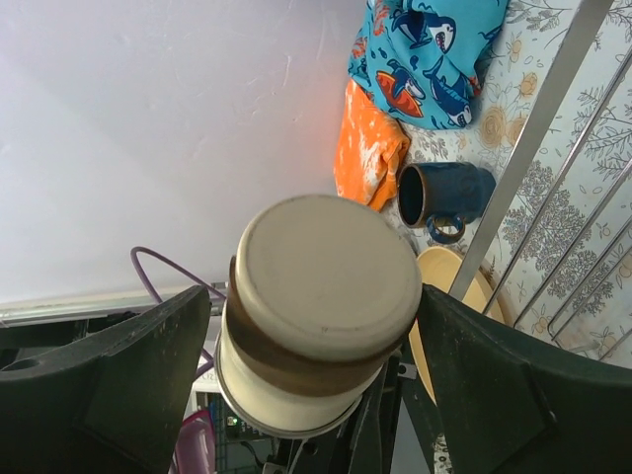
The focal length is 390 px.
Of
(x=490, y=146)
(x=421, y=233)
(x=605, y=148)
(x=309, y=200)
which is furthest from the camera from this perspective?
(x=421, y=233)

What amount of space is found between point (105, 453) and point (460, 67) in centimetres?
39.5

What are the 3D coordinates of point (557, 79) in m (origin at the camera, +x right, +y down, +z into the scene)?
(0.103, -0.069, 0.164)

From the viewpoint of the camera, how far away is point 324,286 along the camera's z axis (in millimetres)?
123

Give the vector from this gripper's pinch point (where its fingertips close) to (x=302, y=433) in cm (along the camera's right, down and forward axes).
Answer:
(-0.4, 6.3, 1.5)

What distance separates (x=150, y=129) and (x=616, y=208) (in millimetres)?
735

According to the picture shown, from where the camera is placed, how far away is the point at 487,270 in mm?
398

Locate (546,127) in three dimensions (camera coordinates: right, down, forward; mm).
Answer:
(108, -53, 180)

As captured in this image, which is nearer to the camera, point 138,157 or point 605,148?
point 605,148

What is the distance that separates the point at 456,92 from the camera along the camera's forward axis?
14.72 inches

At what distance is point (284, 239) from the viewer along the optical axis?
133mm

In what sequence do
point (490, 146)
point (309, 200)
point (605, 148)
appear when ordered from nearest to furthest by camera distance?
1. point (309, 200)
2. point (605, 148)
3. point (490, 146)

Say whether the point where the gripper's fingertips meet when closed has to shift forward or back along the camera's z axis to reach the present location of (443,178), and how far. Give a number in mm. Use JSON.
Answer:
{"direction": "forward", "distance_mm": 209}

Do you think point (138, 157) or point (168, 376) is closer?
point (168, 376)

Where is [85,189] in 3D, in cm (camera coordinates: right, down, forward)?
(-48.0, -10.9, 79.9)

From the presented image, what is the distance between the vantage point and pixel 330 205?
146 mm

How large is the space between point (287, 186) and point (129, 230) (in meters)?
0.379

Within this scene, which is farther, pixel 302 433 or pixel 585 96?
pixel 585 96

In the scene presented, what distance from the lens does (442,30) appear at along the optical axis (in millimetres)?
358

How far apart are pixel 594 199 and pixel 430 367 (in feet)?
0.731

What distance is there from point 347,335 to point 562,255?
0.244m

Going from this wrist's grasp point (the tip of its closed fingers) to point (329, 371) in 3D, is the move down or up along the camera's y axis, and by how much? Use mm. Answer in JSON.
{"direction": "down", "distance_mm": 21}

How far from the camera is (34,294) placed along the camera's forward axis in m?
0.973

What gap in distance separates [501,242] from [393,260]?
28.4 cm

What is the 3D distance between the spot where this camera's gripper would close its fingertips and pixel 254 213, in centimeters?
78.5

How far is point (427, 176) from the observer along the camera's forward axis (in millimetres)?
358

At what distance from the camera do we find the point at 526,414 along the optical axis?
70 mm
